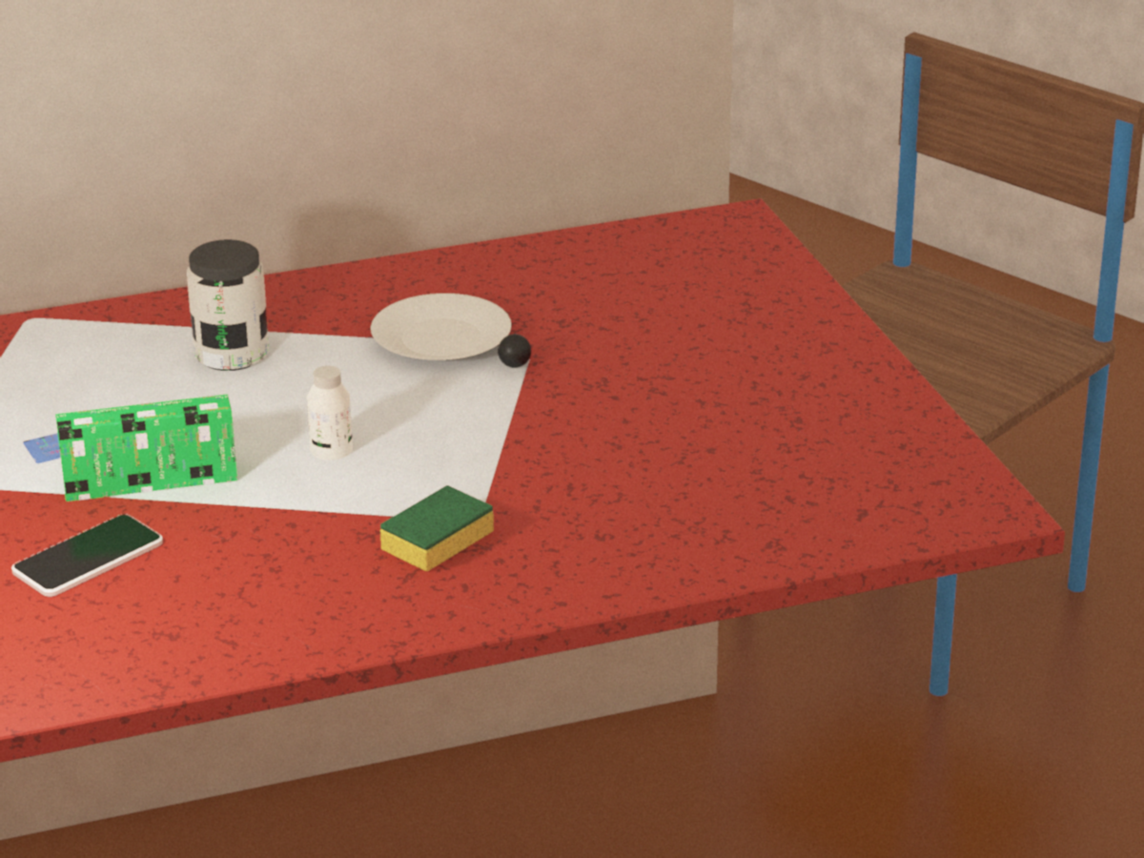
- which nearer the plate seen at (x=440, y=326) vs the sponge seen at (x=437, y=527): the sponge
- range to the phone seen at (x=87, y=555): 2.78 m
- sensor-to-point (x=966, y=378) distance: 4.00 m
- point (x=429, y=331) distance from viewpoint: 3.21 m
- the ball seen at (x=514, y=351) z-depth: 3.11 m
- point (x=210, y=460) depth from viewpoint: 2.90 m
- Distance (the ball seen at (x=514, y=351), point (x=429, y=331)): 0.14 m
